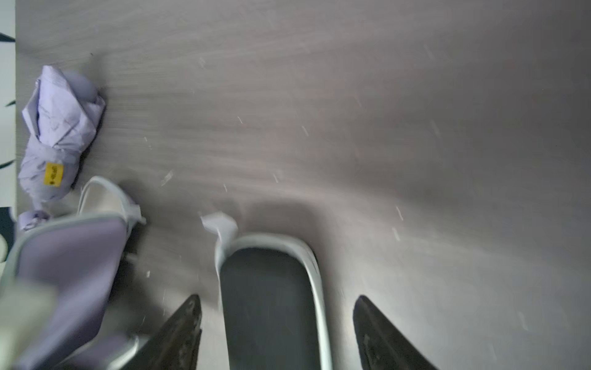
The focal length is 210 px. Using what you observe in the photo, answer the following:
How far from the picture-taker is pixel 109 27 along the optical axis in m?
0.270

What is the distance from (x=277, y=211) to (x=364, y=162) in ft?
0.268

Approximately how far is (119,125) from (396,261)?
13.22 inches

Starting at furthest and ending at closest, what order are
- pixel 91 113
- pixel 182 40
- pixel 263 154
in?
pixel 91 113, pixel 182 40, pixel 263 154

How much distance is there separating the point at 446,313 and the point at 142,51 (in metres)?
0.375

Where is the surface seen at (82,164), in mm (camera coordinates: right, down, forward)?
(-289, -30, 296)

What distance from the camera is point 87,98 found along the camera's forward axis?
0.252 m

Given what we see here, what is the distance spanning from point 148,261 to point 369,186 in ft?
0.843

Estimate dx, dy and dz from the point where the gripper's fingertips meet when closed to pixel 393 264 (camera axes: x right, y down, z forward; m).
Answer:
(0.078, 0.002, 0.054)

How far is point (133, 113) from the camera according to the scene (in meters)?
0.253

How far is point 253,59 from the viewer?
0.190 metres

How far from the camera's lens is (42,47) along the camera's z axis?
1.110ft

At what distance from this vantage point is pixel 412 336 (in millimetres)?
145

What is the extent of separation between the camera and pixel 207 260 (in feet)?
0.698

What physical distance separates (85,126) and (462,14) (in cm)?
38.3

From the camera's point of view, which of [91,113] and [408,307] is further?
[91,113]

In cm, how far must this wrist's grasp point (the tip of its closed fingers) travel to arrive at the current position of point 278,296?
5.7

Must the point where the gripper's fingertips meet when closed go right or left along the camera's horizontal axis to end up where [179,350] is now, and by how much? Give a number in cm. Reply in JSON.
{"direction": "left", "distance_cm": 4.0}

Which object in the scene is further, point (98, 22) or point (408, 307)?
point (98, 22)

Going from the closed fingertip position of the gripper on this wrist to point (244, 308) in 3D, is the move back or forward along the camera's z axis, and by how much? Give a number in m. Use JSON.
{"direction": "forward", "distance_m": 0.062}

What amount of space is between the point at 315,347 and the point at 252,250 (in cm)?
7.6

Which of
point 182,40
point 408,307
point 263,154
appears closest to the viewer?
point 408,307

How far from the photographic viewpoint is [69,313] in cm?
18.9

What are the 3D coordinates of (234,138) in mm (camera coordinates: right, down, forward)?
(-48, -43, 198)

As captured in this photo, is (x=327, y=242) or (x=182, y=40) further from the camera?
(x=182, y=40)

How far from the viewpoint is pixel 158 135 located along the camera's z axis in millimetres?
236

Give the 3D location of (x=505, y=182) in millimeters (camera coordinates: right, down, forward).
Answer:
(134, -3, 125)
